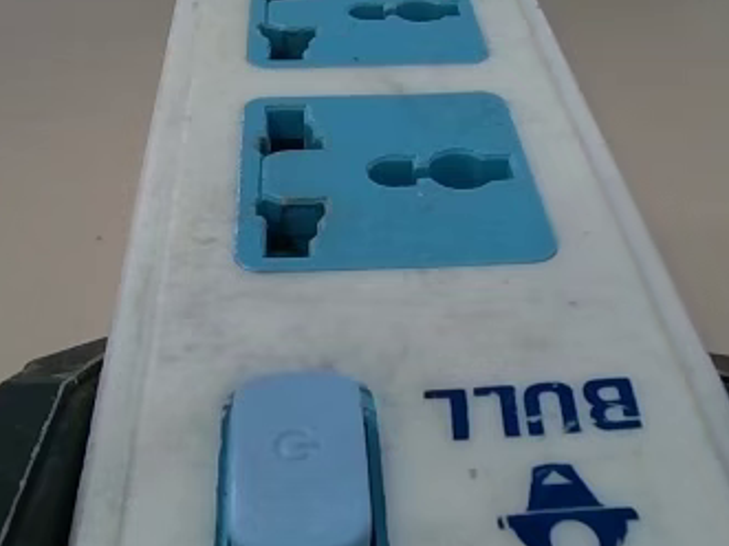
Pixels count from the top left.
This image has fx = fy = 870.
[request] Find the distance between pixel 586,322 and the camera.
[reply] 78 millimeters
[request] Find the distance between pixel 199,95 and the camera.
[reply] 107 millimeters
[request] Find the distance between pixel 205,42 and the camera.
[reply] 117 millimeters
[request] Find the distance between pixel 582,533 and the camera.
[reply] 63 millimeters
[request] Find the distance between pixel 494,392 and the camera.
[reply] 72 millimeters
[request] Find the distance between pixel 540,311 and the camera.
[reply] 78 millimeters
